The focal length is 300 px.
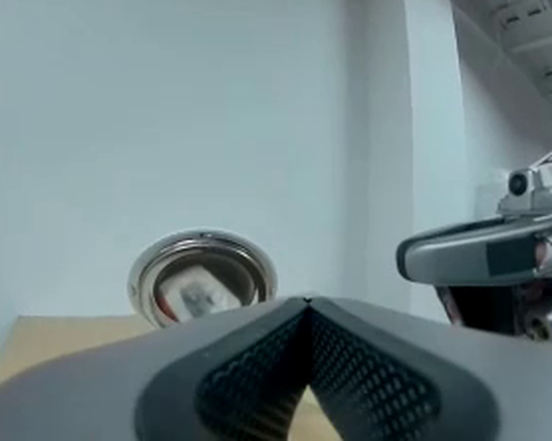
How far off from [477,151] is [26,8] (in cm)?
247.2

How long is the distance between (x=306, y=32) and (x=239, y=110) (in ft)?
1.510

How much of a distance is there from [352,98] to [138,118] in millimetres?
874

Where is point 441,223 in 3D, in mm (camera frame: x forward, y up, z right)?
(1195, -38, 703)

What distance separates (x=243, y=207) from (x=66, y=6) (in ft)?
2.762

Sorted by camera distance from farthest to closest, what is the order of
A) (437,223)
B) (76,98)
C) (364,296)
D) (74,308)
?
1. (364,296)
2. (437,223)
3. (74,308)
4. (76,98)

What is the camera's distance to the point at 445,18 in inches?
46.00

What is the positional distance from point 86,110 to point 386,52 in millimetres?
1189

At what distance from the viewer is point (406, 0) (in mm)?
1004

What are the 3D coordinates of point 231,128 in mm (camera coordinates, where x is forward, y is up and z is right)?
(951, 300, -151)

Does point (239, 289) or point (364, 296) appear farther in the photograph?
point (364, 296)

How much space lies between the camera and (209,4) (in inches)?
32.52

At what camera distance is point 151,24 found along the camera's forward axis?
2.484ft

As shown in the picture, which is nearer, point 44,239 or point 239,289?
point 239,289

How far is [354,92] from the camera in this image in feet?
3.923

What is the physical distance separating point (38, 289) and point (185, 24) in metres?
0.912

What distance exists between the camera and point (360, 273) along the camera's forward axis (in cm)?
133.1

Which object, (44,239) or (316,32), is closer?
(44,239)

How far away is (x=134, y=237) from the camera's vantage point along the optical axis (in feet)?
2.813

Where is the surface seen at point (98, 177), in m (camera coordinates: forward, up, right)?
(0.783, 0.101, -0.504)

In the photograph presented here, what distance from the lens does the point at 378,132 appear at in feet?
3.951

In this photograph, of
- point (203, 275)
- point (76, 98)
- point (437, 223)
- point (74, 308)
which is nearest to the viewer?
point (203, 275)

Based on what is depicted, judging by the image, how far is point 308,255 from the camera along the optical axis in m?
1.180
